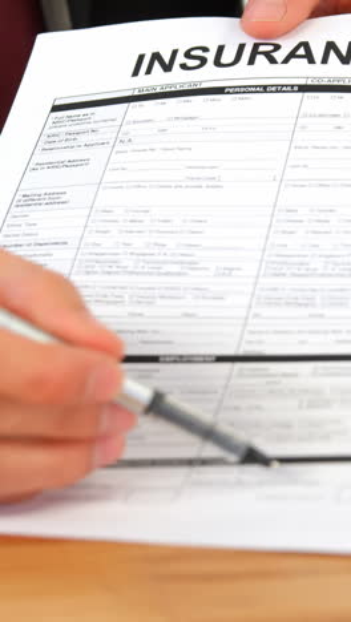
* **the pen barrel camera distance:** 39.9 centimetres.
